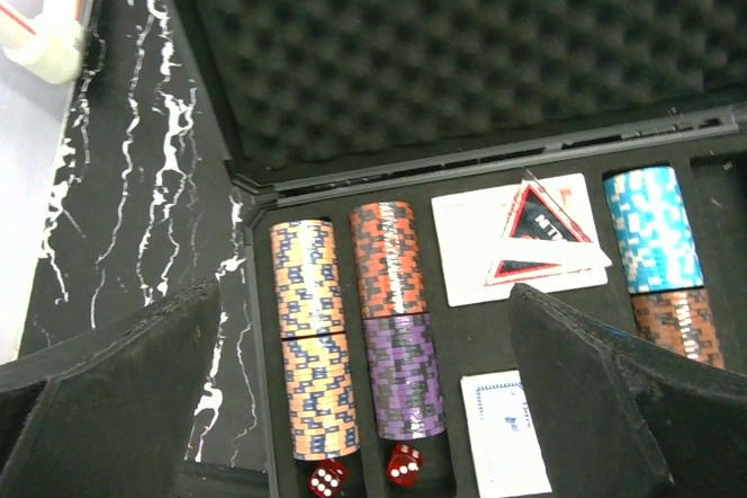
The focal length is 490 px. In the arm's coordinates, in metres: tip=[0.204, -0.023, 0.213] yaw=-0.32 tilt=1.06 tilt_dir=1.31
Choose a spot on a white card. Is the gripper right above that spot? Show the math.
White card: at (460, 242)
Spot straight below the gripper: (388, 308)
Gap right in the image ≈ 0.042 m
Gap up in the image ≈ 0.038 m
Image right, in the arm's axes = (cos(yaw), sin(yaw)) = (cos(-0.32), sin(-0.32)) = (0.949, -0.315)
Image up, in the arm's axes = (-sin(yaw), cos(yaw)) = (0.315, 0.949)
Move = gap right × image right + gap up × image up = 0.042 × (0.949, -0.315) + 0.038 × (0.315, 0.949) = (0.052, 0.023) m
Goal = tip + move = (0.204, -0.023) + (0.052, 0.023) = (0.256, 0.000) m
Length of the move = √(0.052² + 0.023²) = 0.057 m
Lined up (within 0.02 m)? 0.057 ≥ 0.02, so no
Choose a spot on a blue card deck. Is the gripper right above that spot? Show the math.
Blue card deck: at (503, 434)
Spot straight below the gripper: (388, 308)
Gap right in the image ≈ 0.062 m
Gap up in the image ≈ -0.069 m
Image right, in the arm's axes = (cos(yaw), sin(yaw)) = (cos(-0.32), sin(-0.32)) = (0.949, -0.315)
Image up, in the arm's axes = (-sin(yaw), cos(yaw)) = (0.315, 0.949)
Move = gap right × image right + gap up × image up = 0.062 × (0.949, -0.315) + (-0.069) × (0.315, 0.949) = (0.037, -0.085) m
Goal = tip + move = (0.204, -0.023) + (0.037, -0.085) = (0.241, -0.108) m
Length of the move = √(0.037² + (-0.085)²) = 0.093 m
Lined up (within 0.02 m)? 0.093 ≥ 0.02, so no
